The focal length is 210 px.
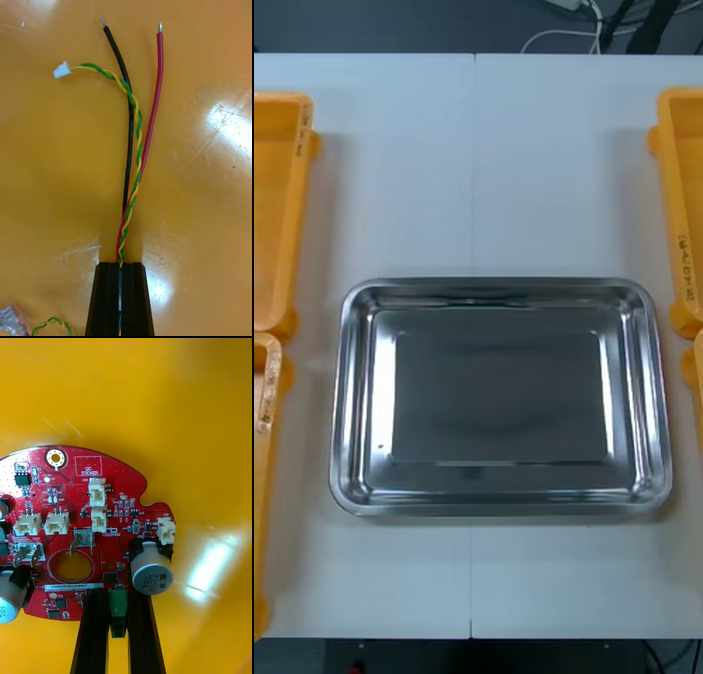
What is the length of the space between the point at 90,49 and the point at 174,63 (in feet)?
0.106

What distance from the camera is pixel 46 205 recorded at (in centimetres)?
9.8

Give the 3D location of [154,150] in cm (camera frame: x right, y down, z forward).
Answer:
(1.4, -0.8, 9.0)

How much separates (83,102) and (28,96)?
0.073ft

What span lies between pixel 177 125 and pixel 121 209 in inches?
1.82

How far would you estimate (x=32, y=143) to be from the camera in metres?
0.089

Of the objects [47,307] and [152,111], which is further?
[47,307]

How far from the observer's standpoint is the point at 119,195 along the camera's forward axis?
0.097 m

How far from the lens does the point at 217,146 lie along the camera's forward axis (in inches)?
3.50

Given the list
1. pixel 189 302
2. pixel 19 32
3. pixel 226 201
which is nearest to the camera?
pixel 19 32

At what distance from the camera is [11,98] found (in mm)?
83

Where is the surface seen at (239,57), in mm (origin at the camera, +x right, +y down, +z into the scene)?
(45, -42, 77)

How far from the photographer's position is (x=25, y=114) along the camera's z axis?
85 millimetres

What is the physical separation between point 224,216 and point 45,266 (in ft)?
0.314

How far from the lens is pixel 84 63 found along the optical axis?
0.079m

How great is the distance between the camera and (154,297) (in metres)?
0.117

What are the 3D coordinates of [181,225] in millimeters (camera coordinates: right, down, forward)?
(29, 28, 101)

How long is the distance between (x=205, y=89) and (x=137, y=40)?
0.032 meters

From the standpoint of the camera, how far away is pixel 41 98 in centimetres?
8.3

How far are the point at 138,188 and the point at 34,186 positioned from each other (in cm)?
4.8

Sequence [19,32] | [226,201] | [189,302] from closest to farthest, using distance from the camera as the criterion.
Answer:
[19,32], [226,201], [189,302]

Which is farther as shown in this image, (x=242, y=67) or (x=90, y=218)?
(x=90, y=218)

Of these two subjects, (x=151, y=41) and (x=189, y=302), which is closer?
(x=151, y=41)
